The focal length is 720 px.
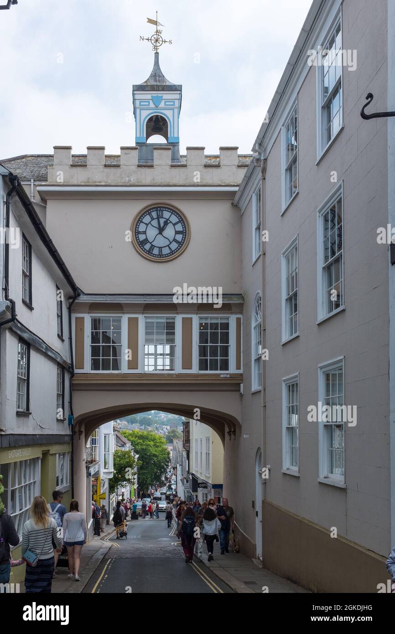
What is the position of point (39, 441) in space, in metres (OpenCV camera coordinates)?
(-3.54, 2.80, 16.09)

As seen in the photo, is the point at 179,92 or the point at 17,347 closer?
the point at 17,347

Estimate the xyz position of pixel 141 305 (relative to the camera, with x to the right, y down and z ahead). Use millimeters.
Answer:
(-1764, -364, 22469)

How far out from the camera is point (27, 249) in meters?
15.1

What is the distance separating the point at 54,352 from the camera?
60.2 feet

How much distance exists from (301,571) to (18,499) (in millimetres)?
5638

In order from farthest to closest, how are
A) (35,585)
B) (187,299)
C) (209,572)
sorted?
(187,299) > (209,572) > (35,585)

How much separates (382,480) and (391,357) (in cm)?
160

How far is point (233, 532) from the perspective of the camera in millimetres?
23172

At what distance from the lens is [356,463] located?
1036 centimetres

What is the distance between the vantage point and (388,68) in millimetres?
9438

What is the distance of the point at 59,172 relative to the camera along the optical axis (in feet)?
75.8

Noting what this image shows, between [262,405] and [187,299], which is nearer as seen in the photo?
[262,405]

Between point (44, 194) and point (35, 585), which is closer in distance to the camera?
point (35, 585)

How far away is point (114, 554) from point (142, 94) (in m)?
15.8

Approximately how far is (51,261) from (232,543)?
11.6 meters

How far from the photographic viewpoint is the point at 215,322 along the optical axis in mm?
22547

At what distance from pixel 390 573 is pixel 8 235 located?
30.7ft

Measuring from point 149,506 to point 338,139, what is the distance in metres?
59.8

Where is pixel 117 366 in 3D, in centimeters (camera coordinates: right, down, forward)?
(-249, 154, 2233)

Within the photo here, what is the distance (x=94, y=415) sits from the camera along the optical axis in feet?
77.3

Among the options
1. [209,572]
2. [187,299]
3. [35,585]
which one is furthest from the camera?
[187,299]

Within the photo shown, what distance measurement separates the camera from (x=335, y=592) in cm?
1079
